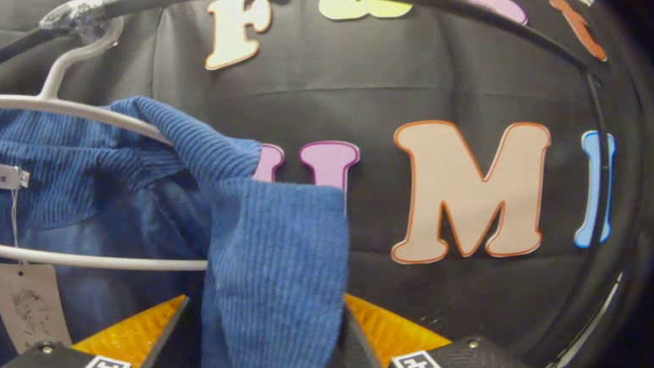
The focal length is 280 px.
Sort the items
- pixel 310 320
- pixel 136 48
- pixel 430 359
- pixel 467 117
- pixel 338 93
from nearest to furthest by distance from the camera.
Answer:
pixel 430 359, pixel 310 320, pixel 467 117, pixel 338 93, pixel 136 48

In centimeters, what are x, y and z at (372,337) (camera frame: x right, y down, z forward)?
(2.4, 7.2, 9.8)

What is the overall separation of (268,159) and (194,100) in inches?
12.82

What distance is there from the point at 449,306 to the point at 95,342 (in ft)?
2.050

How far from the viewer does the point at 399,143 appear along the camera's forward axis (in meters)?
0.514

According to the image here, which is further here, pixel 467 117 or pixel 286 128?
pixel 286 128

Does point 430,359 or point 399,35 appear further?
point 399,35

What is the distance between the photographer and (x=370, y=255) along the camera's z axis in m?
0.551

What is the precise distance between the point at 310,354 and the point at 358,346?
0.072ft

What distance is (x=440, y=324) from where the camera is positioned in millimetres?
507

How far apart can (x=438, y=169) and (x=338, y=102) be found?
0.262m

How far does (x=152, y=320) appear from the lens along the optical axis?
9.0 centimetres

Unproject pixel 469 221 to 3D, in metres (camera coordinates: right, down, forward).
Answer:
(0.297, 0.083, 0.499)

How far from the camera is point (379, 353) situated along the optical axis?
0.271 feet

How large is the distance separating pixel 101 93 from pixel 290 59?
0.549 metres

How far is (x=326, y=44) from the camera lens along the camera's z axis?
581 millimetres

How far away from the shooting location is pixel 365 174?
0.556m

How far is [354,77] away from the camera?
56.2cm

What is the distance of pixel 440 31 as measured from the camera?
50.3 cm

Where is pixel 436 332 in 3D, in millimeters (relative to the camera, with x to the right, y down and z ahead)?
(279, 375, 508)

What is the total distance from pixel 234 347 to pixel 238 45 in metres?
0.785

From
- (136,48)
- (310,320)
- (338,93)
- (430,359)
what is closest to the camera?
(430,359)

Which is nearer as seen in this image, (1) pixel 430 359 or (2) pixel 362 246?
(1) pixel 430 359
